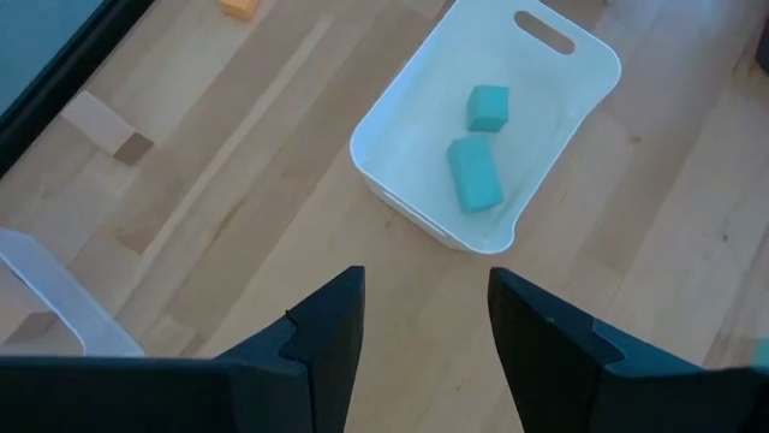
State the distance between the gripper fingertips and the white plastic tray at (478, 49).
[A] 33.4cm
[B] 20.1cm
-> [A]
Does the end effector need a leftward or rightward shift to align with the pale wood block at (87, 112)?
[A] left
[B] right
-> [A]
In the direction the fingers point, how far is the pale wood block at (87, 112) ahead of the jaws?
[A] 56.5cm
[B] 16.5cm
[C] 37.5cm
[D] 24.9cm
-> [D]
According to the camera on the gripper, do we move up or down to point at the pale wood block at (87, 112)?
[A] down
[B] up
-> [B]
